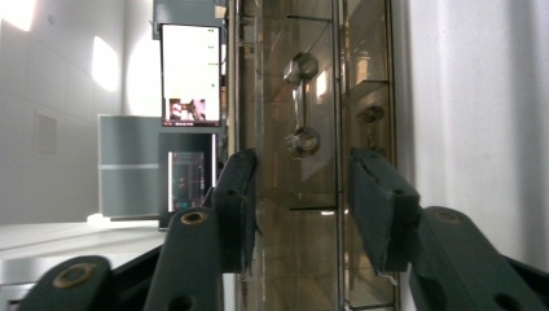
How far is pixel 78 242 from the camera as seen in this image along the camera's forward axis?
1.54 m

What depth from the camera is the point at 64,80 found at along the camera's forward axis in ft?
8.82

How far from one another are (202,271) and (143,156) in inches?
78.39

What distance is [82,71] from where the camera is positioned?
2.88m

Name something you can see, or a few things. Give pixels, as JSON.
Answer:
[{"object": "metal drawer handle", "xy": [301, 103]}]

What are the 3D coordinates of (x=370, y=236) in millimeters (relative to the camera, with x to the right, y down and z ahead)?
(29, 24, 82)

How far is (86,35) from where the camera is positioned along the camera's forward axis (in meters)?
2.94

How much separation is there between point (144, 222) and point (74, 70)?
185.9 cm

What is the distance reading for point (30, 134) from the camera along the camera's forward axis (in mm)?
2365

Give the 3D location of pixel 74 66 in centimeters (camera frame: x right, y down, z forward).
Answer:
(-200.4, -88.8, 279.7)

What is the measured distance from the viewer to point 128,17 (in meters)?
3.30

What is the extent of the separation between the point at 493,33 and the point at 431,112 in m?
0.05

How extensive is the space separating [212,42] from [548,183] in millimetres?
1697

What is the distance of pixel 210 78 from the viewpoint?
160.8cm

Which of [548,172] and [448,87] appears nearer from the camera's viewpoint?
[548,172]

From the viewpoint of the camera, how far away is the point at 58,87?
2.64m

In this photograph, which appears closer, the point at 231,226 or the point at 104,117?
the point at 231,226
